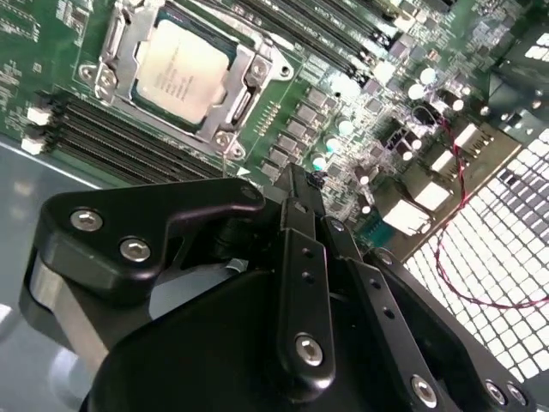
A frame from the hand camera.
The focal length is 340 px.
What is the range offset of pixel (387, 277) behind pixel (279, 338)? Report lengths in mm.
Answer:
46
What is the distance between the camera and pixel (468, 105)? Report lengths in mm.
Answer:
190
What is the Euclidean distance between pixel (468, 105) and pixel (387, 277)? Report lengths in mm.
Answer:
136
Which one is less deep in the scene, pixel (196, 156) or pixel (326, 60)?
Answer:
pixel (326, 60)
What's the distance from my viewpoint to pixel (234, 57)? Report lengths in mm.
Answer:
175
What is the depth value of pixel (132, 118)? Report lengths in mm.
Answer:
199
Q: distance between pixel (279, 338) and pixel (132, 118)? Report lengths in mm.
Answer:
177
